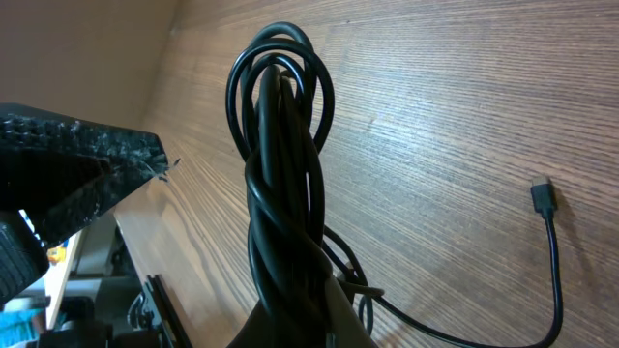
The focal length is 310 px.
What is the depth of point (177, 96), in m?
0.66
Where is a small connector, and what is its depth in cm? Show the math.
Position in the image: (543, 189)
Edge pixels: (539, 177), (547, 218)
Size in pixels = √((547 − 539)² + (218 − 177)²) = 42 px
True size ≈ 2.4 cm
Distance = focal length × true size / size in pixels = 310 × 2.4 / 42 = 17.7 cm
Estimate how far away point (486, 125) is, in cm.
21.1
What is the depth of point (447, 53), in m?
0.24
